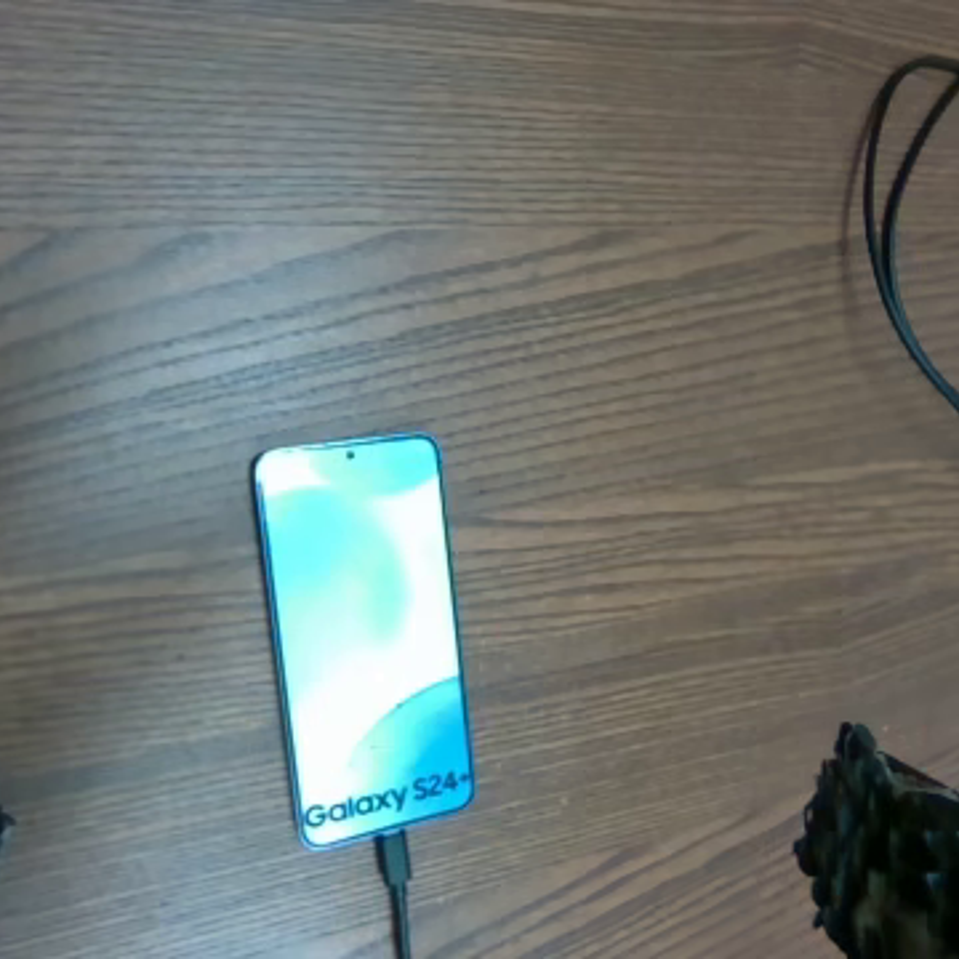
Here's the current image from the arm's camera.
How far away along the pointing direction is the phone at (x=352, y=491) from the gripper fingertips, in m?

0.231 m

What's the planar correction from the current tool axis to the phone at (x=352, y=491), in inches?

left 1.0 in; down 3.2 in

